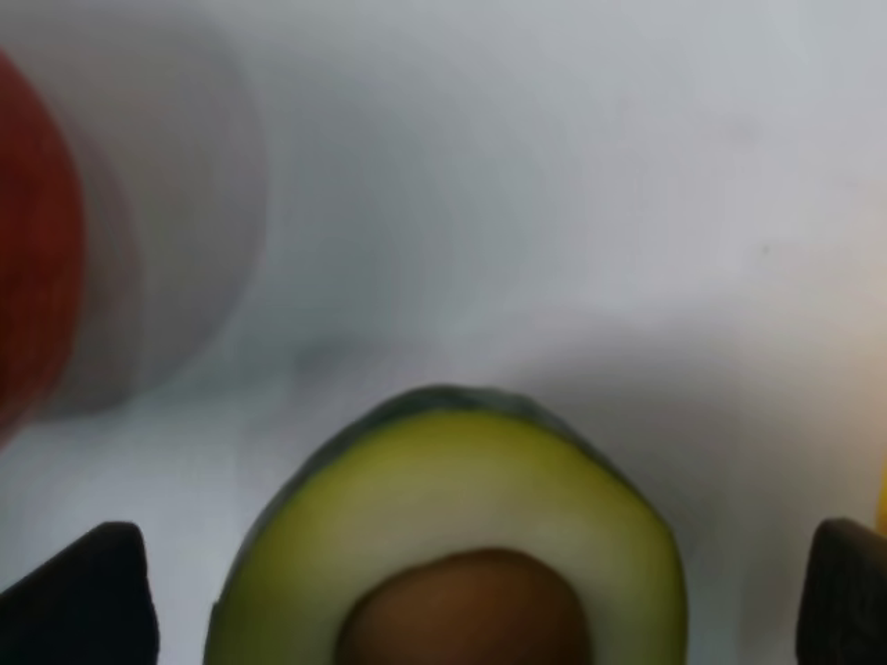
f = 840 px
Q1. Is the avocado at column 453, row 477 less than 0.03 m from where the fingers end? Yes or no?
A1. Yes.

